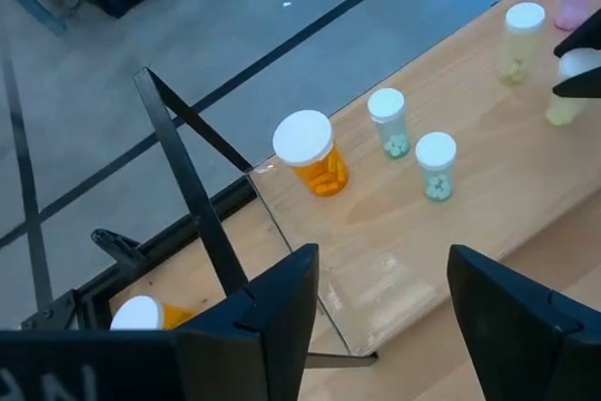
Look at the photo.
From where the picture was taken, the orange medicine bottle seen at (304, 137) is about 0.262 m away.
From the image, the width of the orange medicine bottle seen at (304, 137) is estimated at 0.038 m.
